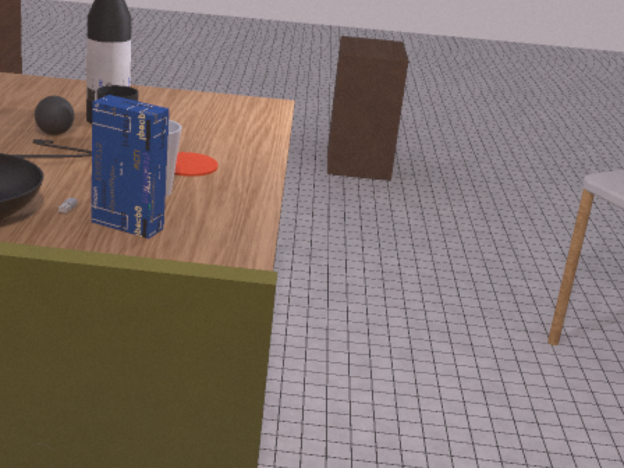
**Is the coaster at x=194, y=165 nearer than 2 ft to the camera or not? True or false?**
false

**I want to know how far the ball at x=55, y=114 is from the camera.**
5.1 ft or so.

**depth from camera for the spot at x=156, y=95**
It's roughly 6.1 ft from the lens.

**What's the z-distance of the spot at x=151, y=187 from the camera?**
Depth: 4.0 ft.

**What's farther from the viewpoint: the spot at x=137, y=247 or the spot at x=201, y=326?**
That's the spot at x=137, y=247.

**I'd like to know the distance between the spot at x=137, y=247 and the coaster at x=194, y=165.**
I get 1.0 ft.

